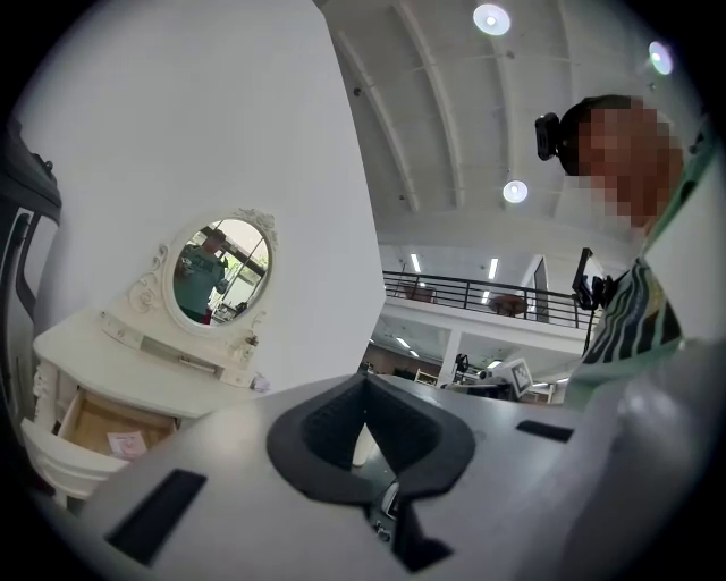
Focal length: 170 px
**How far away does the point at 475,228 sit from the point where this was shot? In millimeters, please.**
4453 mm.

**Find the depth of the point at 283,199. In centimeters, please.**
88.9 cm.

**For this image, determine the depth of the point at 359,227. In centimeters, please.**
156.8 cm.

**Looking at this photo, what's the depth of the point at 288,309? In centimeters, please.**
104.3 cm.

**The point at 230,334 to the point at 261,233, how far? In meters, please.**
0.565 m.

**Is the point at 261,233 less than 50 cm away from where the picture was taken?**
Nope.

